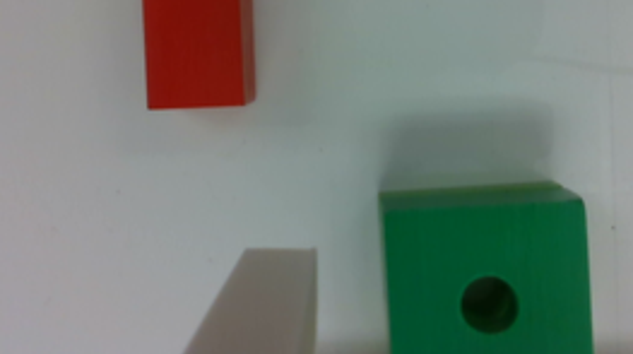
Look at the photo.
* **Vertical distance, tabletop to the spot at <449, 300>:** 0.031 m
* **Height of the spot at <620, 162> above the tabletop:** 0.000 m
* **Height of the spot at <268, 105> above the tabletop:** 0.000 m
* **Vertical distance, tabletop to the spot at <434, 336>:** 0.031 m
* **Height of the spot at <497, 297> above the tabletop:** 0.015 m
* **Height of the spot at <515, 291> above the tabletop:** 0.031 m
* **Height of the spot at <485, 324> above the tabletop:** 0.024 m
